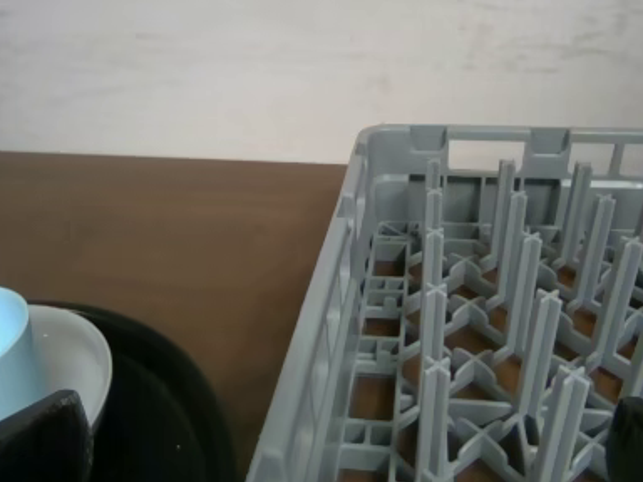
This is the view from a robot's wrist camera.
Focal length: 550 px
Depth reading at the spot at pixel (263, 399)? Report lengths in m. 0.336 m
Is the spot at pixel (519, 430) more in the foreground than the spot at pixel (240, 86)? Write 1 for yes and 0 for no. 1
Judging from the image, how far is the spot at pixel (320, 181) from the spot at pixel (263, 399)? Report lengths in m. 0.316 m
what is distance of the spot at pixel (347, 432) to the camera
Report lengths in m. 0.286 m
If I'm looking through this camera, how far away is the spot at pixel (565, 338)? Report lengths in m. 0.348 m
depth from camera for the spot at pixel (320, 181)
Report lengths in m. 0.605 m
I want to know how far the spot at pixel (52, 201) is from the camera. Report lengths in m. 0.591 m
